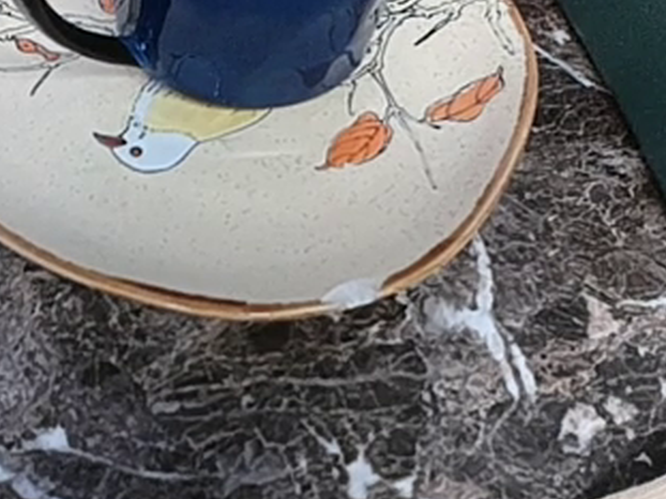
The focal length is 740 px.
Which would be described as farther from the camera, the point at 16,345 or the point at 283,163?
the point at 283,163

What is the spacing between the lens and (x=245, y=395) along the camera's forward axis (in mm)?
186

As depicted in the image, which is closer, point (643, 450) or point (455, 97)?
point (643, 450)

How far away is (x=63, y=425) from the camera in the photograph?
6.84 inches

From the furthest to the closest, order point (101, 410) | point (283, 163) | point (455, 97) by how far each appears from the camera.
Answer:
point (455, 97) → point (283, 163) → point (101, 410)

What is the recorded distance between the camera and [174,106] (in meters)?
0.216

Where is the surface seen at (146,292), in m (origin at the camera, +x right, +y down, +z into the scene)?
(-0.043, 0.010, 0.165)

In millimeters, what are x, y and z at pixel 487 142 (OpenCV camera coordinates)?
(46, -32, 214)

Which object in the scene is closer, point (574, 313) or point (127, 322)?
point (127, 322)

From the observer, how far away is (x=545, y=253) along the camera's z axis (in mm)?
225

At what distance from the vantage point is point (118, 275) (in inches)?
6.60

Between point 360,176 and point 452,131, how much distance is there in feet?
0.112

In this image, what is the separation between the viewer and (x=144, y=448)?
175mm

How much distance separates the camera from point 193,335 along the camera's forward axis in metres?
0.193

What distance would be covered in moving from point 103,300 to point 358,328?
7.0 centimetres

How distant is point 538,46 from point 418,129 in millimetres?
85

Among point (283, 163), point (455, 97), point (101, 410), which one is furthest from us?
point (455, 97)

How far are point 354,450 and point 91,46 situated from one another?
0.413 ft

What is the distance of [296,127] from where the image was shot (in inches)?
8.70

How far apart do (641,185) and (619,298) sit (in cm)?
5.0

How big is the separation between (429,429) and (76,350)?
96mm

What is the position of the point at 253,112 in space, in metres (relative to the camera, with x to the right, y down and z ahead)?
(-0.023, -0.042, 0.220)

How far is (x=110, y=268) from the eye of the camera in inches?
6.66
